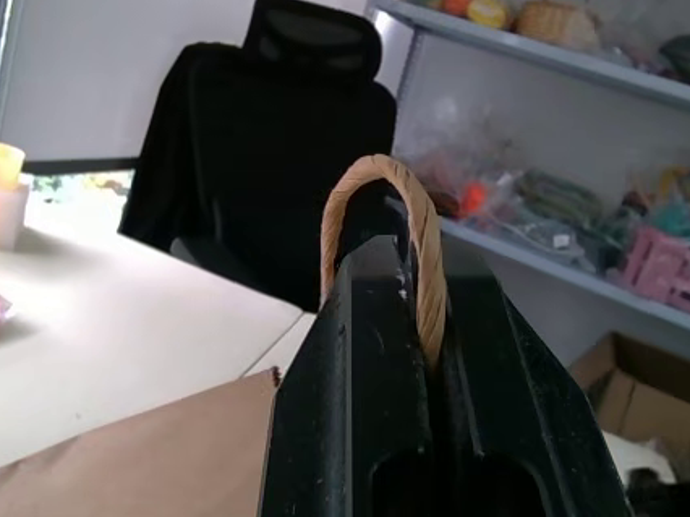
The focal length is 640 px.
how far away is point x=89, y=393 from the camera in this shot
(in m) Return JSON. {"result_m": 0.45}
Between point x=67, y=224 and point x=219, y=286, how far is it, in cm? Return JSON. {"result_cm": 20}
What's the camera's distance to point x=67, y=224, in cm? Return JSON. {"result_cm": 73}
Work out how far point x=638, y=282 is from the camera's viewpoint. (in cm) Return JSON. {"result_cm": 145}
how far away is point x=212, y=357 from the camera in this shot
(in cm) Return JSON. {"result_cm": 56}
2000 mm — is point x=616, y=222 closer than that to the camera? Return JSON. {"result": true}
